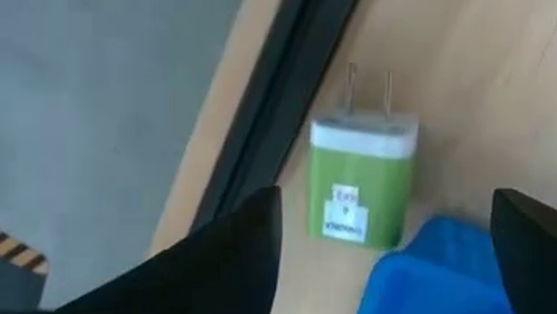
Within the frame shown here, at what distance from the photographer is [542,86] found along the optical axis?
15.4 centimetres

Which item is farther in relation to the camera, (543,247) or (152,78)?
(152,78)

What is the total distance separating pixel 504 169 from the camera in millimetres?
166

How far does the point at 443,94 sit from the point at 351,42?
3.6 cm

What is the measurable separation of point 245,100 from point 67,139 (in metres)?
1.03

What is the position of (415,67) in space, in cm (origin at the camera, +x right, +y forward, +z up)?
(4.7, 16.6, 3.0)

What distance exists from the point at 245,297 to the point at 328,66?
0.12 metres

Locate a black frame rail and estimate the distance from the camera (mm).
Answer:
(309, 24), 166 mm

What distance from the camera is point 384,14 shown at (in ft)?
0.54

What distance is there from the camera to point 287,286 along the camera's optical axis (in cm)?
8.0

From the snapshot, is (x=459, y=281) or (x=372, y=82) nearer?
(x=459, y=281)

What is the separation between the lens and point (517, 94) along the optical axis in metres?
0.16

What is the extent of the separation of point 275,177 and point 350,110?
0.04 m

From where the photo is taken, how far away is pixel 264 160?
0.618ft

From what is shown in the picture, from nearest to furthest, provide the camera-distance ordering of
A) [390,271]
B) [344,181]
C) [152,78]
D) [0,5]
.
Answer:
[390,271], [344,181], [152,78], [0,5]

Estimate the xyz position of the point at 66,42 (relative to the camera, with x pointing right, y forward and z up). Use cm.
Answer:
(-42.0, 106.0, 23.0)

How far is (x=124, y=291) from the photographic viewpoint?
6.8 centimetres

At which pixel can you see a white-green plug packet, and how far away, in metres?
[362,177], 0.154 metres

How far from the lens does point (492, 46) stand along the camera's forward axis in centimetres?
15.5
